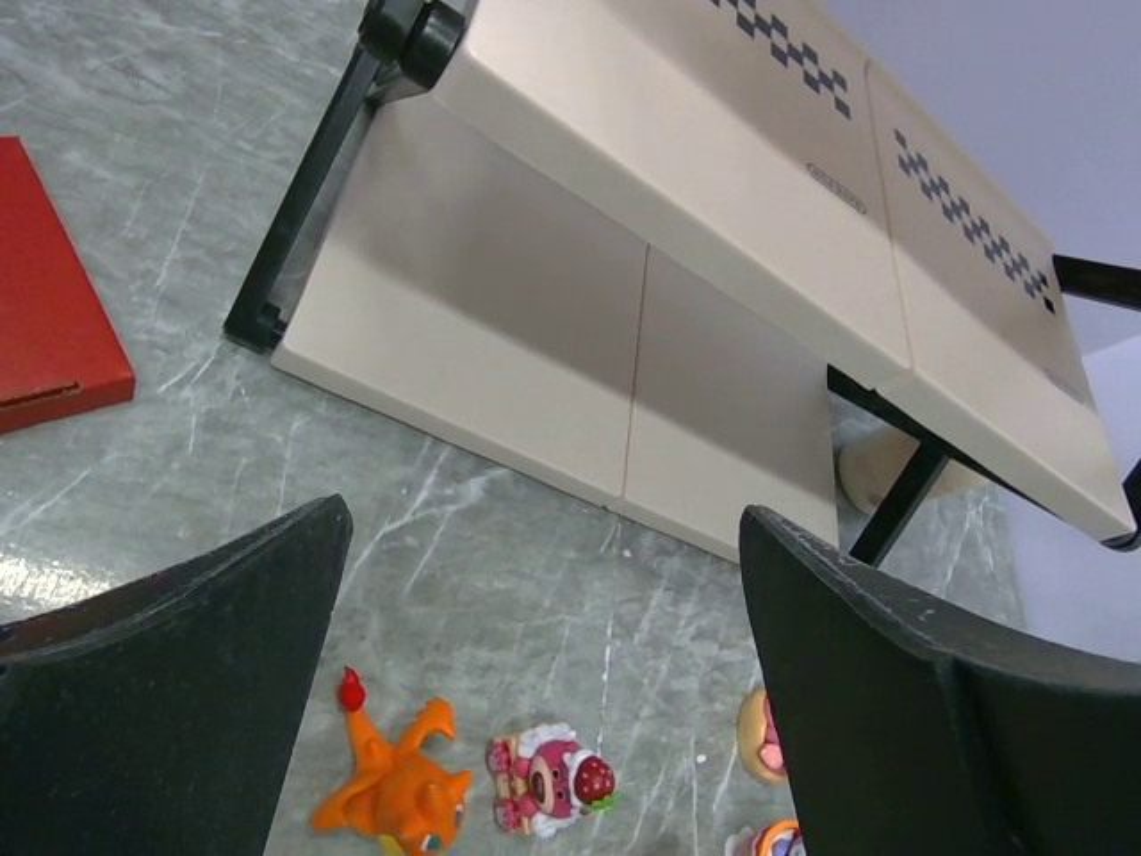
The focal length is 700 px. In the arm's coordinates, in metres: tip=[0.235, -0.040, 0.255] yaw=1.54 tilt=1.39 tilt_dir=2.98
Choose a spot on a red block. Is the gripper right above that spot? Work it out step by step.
Red block: at (65, 366)
Going straight down, the gripper lands at: (252, 654)
Gap right in the picture ≈ -0.107 m
Gap up in the picture ≈ 0.108 m
Picture right, in the arm's axes = (cos(yaw), sin(yaw)) = (cos(1.54), sin(1.54)) = (0.031, 1.000)
Picture up, in the arm's axes = (-sin(yaw), cos(yaw)) = (-1.000, 0.031)
Move = gap right · picture right + gap up · picture up = -0.107 · (0.031, 1.000) + 0.108 · (-1.000, 0.031) = (-0.111, -0.104) m
Goal = tip + move = (0.235, -0.040) + (-0.111, -0.104) = (0.124, -0.144) m
Length of the move = √((-0.111)² + (-0.104)²) = 0.152 m
Lined up (within 0.02 m)? 0.152 ≥ 0.02, so no
